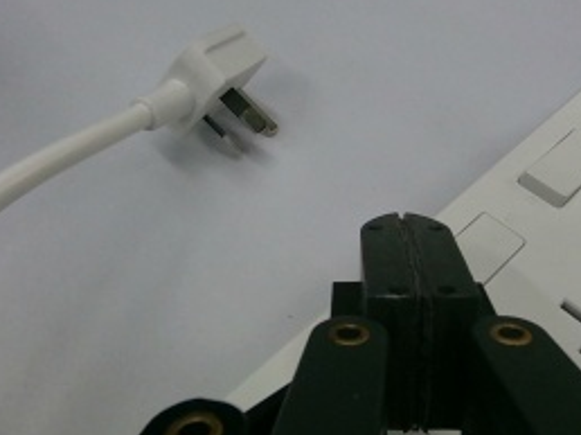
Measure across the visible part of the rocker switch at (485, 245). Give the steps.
Real size ≈ 1.3 cm
Opposite edges: (467, 226), (503, 263)
Size in the image = √((503 − 467)² + (263 − 226)²) = 52 px
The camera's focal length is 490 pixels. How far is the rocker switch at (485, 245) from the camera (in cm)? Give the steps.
Distance from the camera = focal length × real size ÷ size in the image = 490 × 1.3 ÷ 52 = 12.2 cm
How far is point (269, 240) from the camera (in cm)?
15.7
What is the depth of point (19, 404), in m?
0.129
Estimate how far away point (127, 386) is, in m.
0.131
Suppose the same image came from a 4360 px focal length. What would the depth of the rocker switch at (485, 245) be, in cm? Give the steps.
Distance from the camera = focal length × real size ÷ size in the image = 4360 × 1.3 ÷ 52 = 109.0 cm
